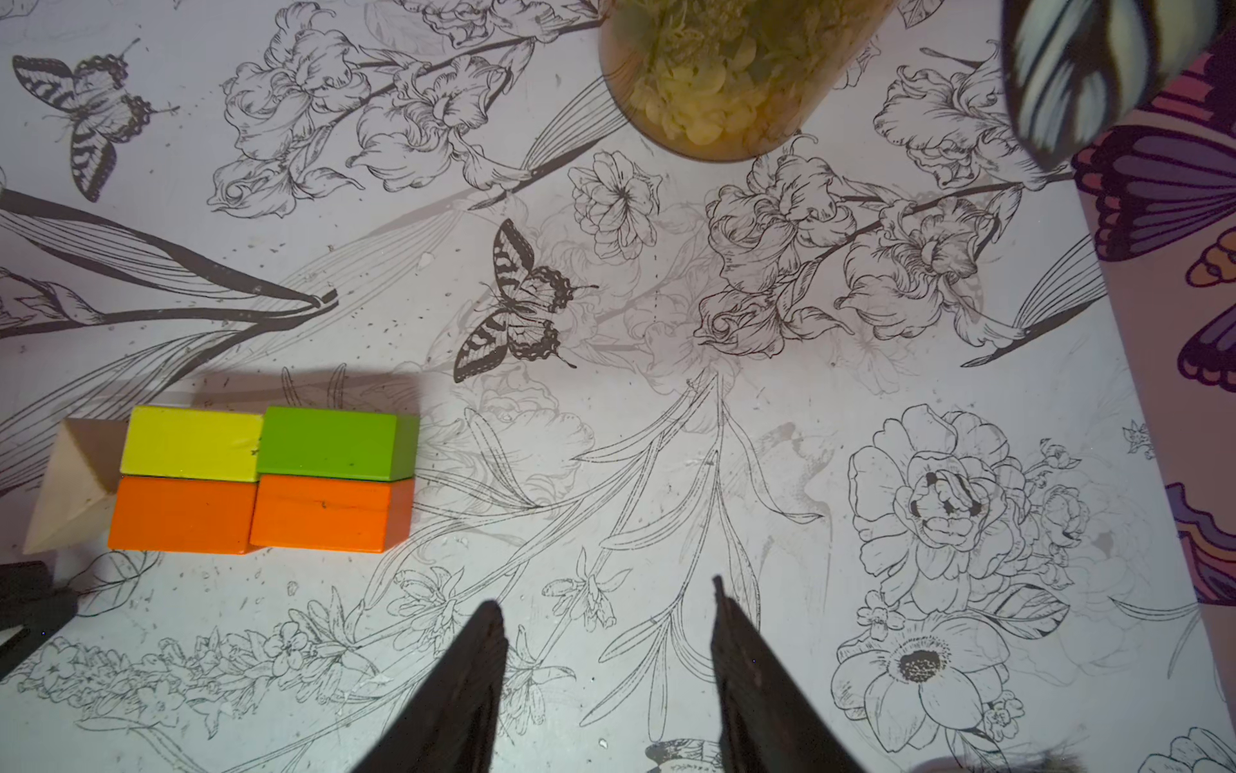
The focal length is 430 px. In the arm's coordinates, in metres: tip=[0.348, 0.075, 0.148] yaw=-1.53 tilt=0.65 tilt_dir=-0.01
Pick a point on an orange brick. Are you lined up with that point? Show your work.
Orange brick: pixel (324, 513)
Where the gripper would land if lowered straight down: (601, 530)
Gap right in the image ≈ -0.128 m
Gap up in the image ≈ 0.011 m
Image right, in the arm's axes = (cos(yaw), sin(yaw)) = (cos(-1.53), sin(-1.53)) = (0.041, -0.999)
Image up, in the arm's axes = (-sin(yaw), cos(yaw)) = (0.999, 0.041)
Move = gap right · image right + gap up · image up = -0.128 · (0.041, -0.999) + 0.011 · (0.999, 0.041) = (0.006, 0.128) m
Target = tip + move = (0.348, 0.075) + (0.006, 0.128) = (0.354, 0.203) m
Length of the move = √(0.006² + 0.128²) = 0.128 m
Lined up (within 0.02 m)? 0.128 ≥ 0.02, so no
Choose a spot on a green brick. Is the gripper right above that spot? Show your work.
Green brick: pixel (319, 444)
Where the gripper would land if lowered straight down: (601, 530)
Gap right in the image ≈ -0.132 m
Gap up in the image ≈ 0.040 m
Image right, in the arm's axes = (cos(yaw), sin(yaw)) = (cos(-1.53), sin(-1.53)) = (0.041, -0.999)
Image up, in the arm's axes = (-sin(yaw), cos(yaw)) = (0.999, 0.041)
Move = gap right · image right + gap up · image up = -0.132 · (0.041, -0.999) + 0.040 · (0.999, 0.041) = (0.035, 0.134) m
Target = tip + move = (0.348, 0.075) + (0.035, 0.134) = (0.383, 0.209) m
Length of the move = √(0.035² + 0.134²) = 0.138 m
Lined up (within 0.02 m)? 0.138 ≥ 0.02, so no
